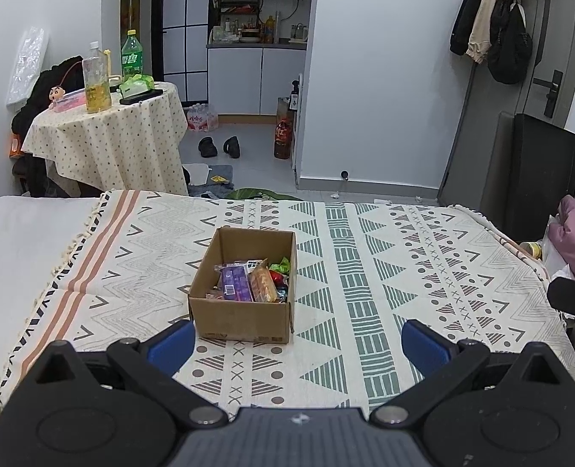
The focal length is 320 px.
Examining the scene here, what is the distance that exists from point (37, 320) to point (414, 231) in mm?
903

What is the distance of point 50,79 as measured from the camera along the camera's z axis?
1.102 m

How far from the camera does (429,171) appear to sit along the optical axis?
178.6 centimetres

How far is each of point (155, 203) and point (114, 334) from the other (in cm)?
43.1

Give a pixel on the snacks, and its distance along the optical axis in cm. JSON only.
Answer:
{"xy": [251, 282], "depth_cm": 53.4}

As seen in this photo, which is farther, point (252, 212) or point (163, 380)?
point (252, 212)

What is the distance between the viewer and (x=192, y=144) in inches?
91.79

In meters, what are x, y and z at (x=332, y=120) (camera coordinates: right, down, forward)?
(0.239, -0.609, 1.618)

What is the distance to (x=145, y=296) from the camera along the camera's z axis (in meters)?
0.561

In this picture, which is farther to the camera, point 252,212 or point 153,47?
point 153,47

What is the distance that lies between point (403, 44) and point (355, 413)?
173.1cm

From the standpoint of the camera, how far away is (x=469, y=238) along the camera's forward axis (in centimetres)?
74.1

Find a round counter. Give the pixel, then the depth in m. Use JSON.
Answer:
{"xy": [107, 141], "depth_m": 0.809}

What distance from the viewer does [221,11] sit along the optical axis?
2450mm

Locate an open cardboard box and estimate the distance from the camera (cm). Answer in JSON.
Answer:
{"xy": [243, 320], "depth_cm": 45.4}

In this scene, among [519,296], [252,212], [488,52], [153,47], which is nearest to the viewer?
[519,296]

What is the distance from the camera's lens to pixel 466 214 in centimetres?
84.3

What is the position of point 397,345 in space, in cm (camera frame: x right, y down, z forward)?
(18.6, 19.0, 49.0)

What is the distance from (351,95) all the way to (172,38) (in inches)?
88.93

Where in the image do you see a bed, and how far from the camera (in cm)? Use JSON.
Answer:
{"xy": [26, 260], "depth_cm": 59.9}

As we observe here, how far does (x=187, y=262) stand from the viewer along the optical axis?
654 mm

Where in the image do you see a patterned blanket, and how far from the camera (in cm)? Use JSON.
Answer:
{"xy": [409, 269], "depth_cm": 66.1}
